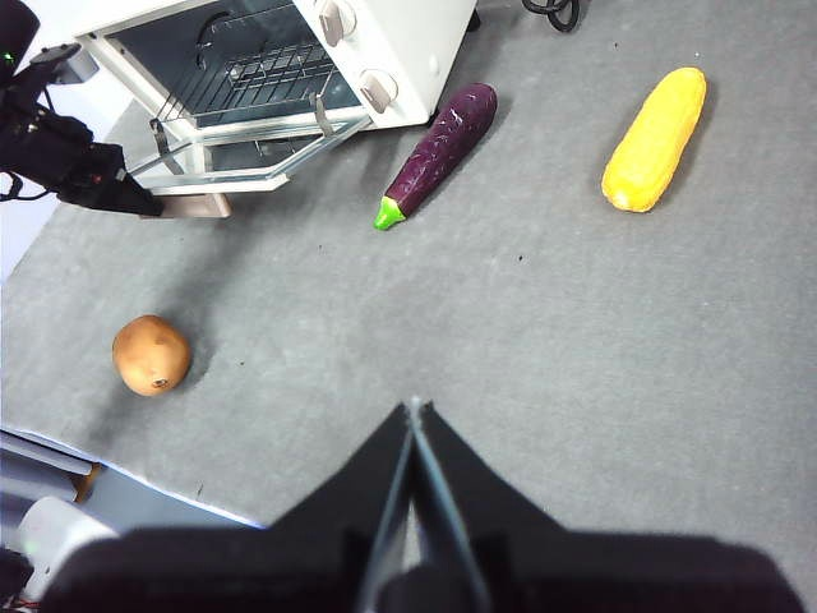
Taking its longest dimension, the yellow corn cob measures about 0.125 m.
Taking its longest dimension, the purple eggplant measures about 0.167 m.
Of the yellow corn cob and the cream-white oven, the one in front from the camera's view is the yellow corn cob.
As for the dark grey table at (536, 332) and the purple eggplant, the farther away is the purple eggplant.
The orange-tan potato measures 0.077 m across.
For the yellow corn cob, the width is 0.042 m.
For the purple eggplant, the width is 0.040 m.
